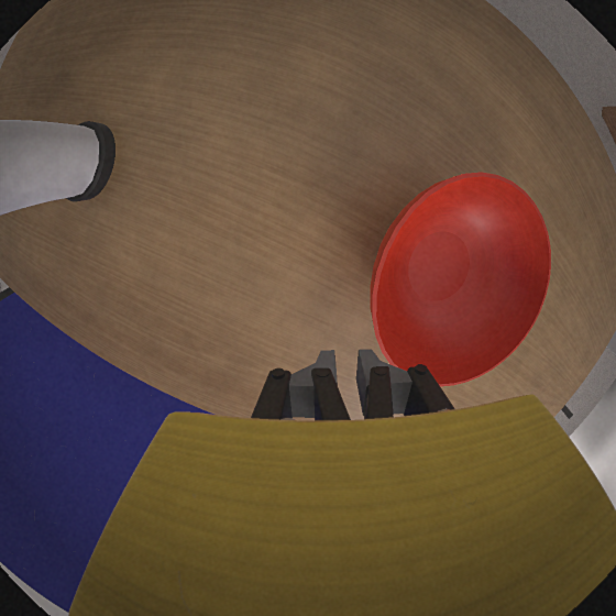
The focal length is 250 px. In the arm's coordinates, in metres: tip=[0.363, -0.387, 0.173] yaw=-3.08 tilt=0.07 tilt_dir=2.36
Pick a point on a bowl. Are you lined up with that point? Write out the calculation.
Bowl: at (460, 277)
Spot straight below the gripper: (324, 269)
Error right in the image ≈ 0.144 m
Error up in the image ≈ -0.008 m
Image right, in the arm's axes = (cos(yaw), sin(yaw)) = (cos(-3.08), sin(-3.08)) = (-0.998, -0.062)
Image up, in the arm's axes = (-sin(yaw), cos(yaw)) = (0.062, -0.998)
Move = error right × image right + error up × image up = 0.144 × (-0.998, -0.062) + (-0.008) × (0.062, -0.998) = (-0.144, -0.001) m
Target = tip + move = (0.363, -0.387) + (-0.144, -0.001) = (0.219, -0.388) m
Distance to move = √((-0.144)² + (-0.001)²) = 0.144 m
Lined up (within 0.02 m)? 0.144 ≥ 0.02, so no
